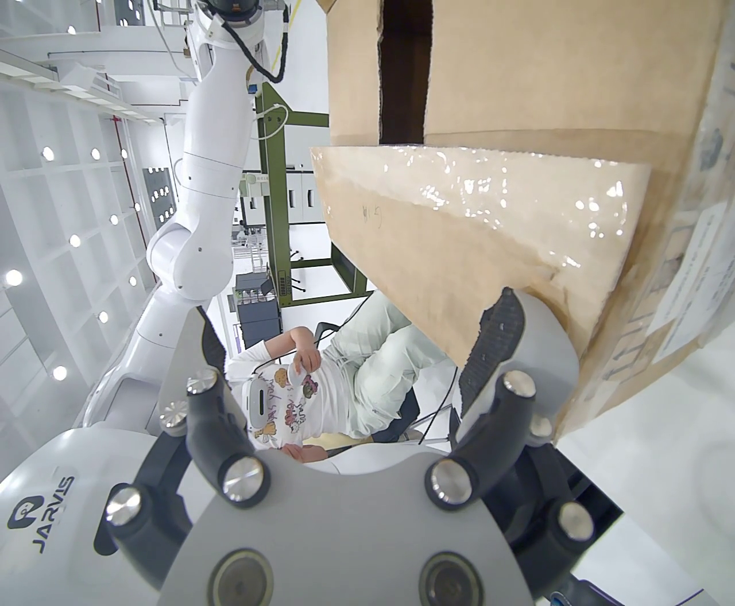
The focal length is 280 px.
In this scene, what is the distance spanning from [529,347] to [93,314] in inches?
265.56

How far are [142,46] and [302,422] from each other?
7.188m

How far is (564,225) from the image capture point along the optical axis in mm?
79

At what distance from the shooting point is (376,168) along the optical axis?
0.558 feet

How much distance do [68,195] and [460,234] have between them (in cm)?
700.4

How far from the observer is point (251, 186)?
0.929 meters

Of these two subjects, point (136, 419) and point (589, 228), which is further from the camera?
point (136, 419)

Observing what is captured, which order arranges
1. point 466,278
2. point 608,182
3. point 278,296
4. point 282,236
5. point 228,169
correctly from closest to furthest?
point 608,182 < point 466,278 < point 228,169 < point 282,236 < point 278,296

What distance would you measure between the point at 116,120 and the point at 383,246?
868.2 centimetres

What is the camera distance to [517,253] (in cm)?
9.7

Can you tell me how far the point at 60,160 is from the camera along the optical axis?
14.342ft

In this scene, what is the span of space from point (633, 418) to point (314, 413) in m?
0.850

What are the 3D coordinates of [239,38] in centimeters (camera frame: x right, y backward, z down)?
(-12.6, -28.0, -27.8)

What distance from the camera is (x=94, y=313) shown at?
4.802 metres

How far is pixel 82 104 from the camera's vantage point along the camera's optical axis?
15.995ft

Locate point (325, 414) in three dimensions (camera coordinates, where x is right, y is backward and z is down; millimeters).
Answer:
(-102, -919, 411)

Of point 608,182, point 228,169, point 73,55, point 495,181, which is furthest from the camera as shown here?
point 73,55

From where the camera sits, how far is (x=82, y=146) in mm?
4903

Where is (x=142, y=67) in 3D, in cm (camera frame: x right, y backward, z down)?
(-397.1, -469.4, -422.4)

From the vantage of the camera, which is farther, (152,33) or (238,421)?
(152,33)

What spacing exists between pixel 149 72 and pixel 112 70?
0.643 meters

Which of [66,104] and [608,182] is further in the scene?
[66,104]

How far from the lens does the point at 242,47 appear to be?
0.286 meters
